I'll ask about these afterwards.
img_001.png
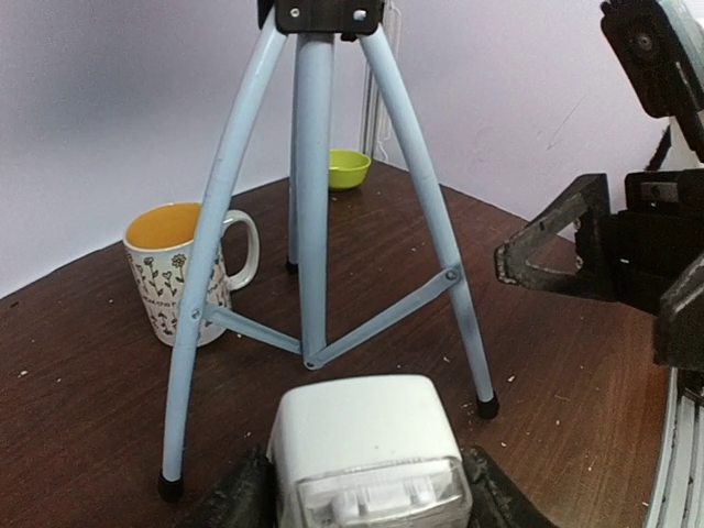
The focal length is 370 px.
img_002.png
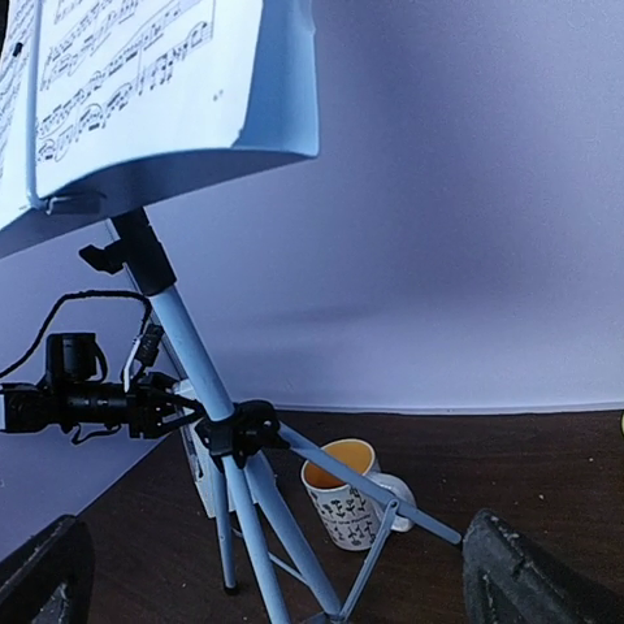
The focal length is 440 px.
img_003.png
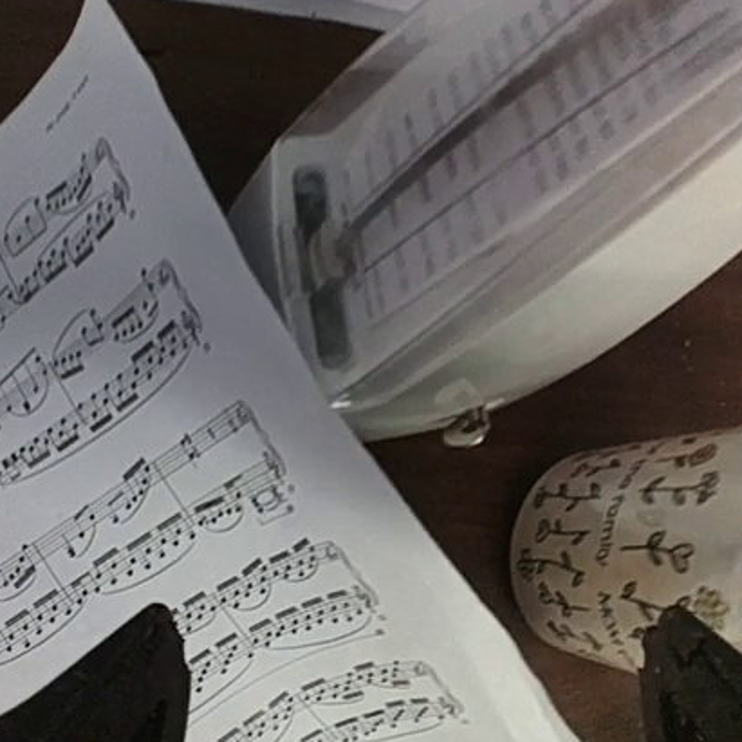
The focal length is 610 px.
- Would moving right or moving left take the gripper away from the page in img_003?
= right
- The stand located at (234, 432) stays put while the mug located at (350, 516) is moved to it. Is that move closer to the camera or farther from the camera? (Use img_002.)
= closer
